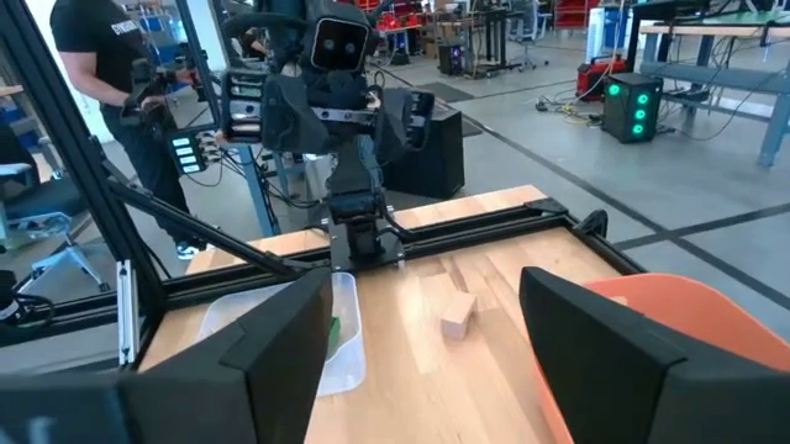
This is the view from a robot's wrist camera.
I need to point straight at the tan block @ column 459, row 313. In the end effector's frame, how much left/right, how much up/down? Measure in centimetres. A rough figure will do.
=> 7 centimetres to the right, 24 centimetres down
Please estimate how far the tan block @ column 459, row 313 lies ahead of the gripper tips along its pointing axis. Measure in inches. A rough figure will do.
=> 13 inches
